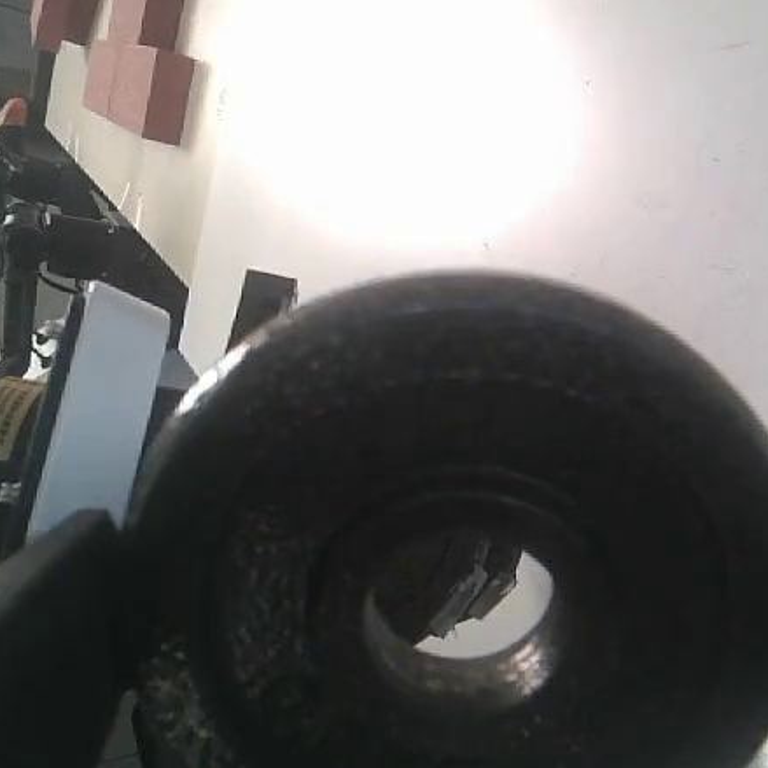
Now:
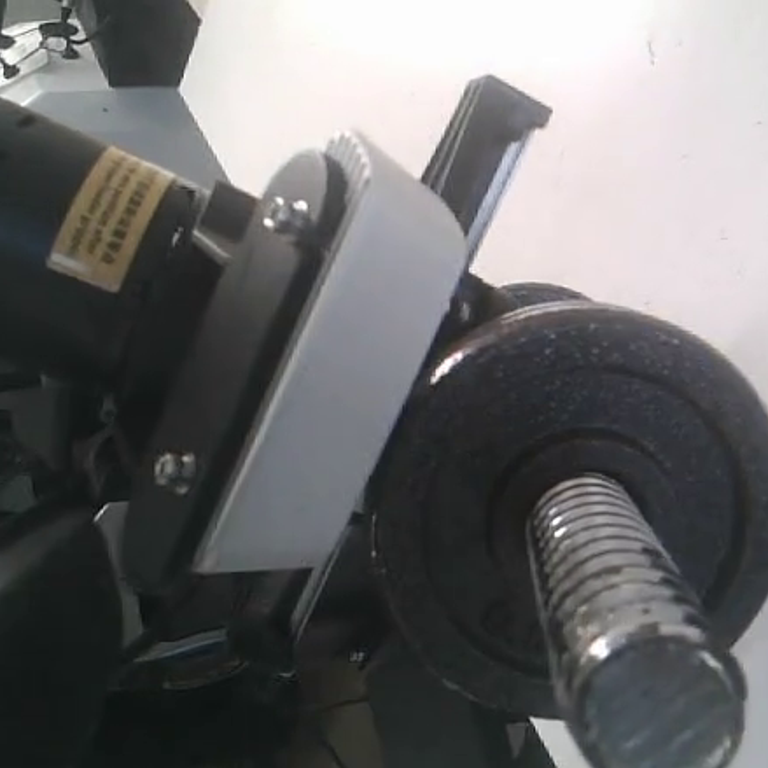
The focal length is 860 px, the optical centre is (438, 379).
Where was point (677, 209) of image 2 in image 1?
hidden
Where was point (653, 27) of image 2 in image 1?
[484, 229]
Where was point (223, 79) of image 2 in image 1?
[201, 330]
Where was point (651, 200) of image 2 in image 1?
hidden
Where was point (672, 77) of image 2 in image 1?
[502, 263]
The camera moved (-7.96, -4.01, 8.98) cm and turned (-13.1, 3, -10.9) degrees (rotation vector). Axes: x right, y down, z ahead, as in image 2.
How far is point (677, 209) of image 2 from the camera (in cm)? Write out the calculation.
Match in image 1: hidden, so can't triangulate
Depth by eye ≈ 42.2 cm
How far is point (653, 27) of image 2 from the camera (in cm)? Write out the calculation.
Match in image 1: (484, 229)
Lens distortion: small
Corrected for the turn = (484, 229) rotated by (13.1, -3, 10.9) degrees = (490, 24)
Disparity in x = 490 - 653 = -163 px
Pixels from centre = 490 - 438 = 52 px
Depth = (focal length · move right - pixels from centre · move ahead) / disparity = (860 · (-7.96) - 52 · 8.98) / (-163) = (-6845.6 - 466.96) / (-163) = -7312.56 / (-163) = 44.9 cm
